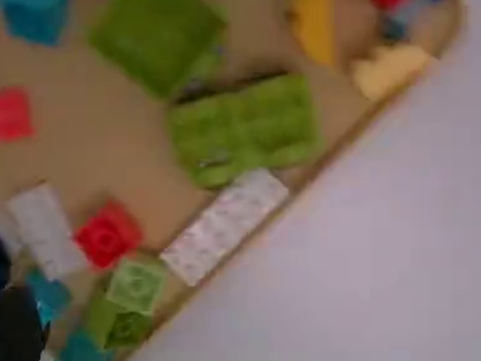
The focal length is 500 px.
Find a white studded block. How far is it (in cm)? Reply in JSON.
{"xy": [36, 208], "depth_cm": 33.8}
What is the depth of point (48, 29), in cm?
31.3
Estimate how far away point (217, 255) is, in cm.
34.1
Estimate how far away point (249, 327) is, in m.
0.362
